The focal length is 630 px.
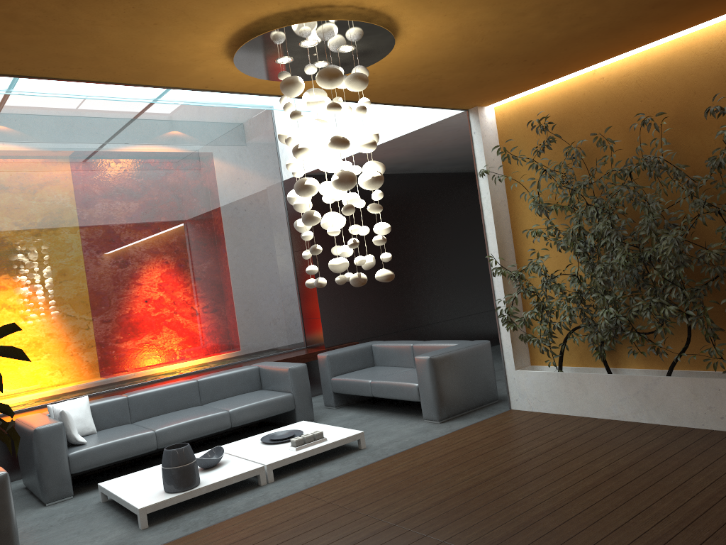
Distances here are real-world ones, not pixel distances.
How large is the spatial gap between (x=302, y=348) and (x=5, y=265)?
387 cm

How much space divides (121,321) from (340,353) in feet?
8.60

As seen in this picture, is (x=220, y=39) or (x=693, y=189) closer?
(x=220, y=39)

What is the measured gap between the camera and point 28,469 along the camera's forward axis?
18.0ft

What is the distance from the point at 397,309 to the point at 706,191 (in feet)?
17.2

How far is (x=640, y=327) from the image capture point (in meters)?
4.99

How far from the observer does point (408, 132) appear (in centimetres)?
690

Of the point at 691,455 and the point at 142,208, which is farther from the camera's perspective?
the point at 142,208

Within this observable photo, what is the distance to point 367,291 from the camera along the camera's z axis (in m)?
9.16

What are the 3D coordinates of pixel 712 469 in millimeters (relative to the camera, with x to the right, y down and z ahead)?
(2204, 1239, 3961)

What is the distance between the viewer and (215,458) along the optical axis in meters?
5.26

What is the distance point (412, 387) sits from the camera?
6.30 m

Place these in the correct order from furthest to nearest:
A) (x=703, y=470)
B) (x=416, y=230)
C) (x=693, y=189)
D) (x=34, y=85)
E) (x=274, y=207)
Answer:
1. (x=416, y=230)
2. (x=274, y=207)
3. (x=34, y=85)
4. (x=693, y=189)
5. (x=703, y=470)

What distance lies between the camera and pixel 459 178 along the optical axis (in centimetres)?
1059

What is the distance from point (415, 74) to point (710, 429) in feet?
11.5

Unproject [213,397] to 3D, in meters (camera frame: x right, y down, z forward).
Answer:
(-1.65, 1.37, 6.91)

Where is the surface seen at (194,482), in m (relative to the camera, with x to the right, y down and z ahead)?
(-1.25, 1.55, 4.65)

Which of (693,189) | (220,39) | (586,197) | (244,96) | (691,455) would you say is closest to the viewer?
(220,39)

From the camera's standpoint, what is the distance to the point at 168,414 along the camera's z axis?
6.45 metres

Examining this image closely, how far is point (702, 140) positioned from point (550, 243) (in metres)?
1.42

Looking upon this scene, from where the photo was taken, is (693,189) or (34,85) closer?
(693,189)

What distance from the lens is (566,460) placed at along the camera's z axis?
14.8ft

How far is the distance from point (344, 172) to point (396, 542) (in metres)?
2.11
